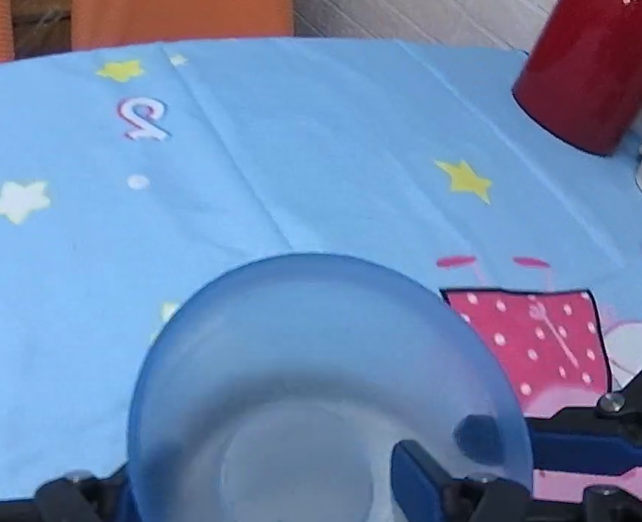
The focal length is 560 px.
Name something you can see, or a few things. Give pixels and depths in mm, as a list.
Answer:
- blue bowl (304, 387): 136 mm
- red thermos jug (612, 20): 457 mm

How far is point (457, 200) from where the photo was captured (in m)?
0.40

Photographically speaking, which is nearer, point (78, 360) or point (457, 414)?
point (457, 414)

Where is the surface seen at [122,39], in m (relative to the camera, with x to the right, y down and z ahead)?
(-0.310, -0.360, 0.803)

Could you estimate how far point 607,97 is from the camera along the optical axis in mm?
500

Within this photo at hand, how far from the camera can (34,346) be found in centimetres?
23.5

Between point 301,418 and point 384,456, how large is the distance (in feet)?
0.08

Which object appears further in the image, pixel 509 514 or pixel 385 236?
pixel 385 236

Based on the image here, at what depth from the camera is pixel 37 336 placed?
239 mm

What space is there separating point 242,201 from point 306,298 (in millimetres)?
214

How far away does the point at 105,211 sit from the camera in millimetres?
304

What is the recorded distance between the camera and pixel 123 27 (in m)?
0.79

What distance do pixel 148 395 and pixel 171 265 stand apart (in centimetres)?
18.1

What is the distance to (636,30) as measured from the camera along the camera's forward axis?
450 millimetres

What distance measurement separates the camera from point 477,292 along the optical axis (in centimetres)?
33.9

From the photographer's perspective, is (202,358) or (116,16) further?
(116,16)

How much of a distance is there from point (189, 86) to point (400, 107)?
0.594 feet

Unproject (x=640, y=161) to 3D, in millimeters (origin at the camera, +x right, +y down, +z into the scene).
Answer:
(373, -124, 573)
